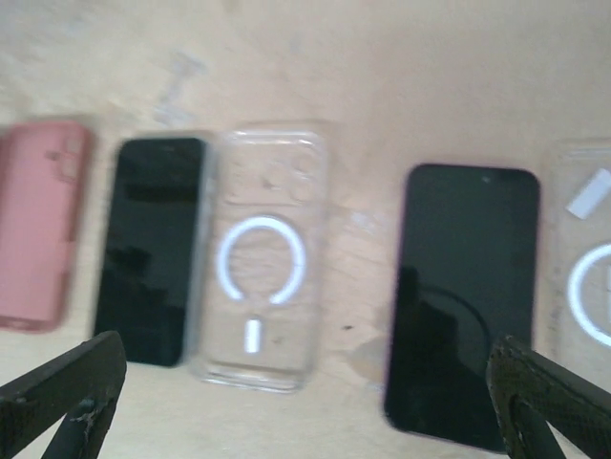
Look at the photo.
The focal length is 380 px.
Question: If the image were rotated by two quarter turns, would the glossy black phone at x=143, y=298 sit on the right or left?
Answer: right

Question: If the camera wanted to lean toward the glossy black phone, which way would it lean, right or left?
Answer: left

